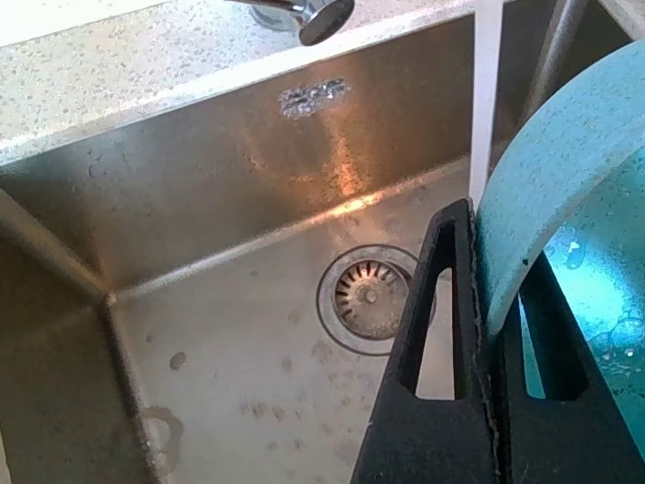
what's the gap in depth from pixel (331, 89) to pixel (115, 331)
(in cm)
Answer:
Approx. 8.0 cm
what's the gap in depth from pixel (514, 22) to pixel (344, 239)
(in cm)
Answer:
Approx. 11.4 cm
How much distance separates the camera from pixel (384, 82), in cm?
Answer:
Approx. 49.5 cm
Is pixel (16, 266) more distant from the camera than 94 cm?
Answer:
No
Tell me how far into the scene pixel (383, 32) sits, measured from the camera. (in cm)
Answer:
Approx. 46.4 cm
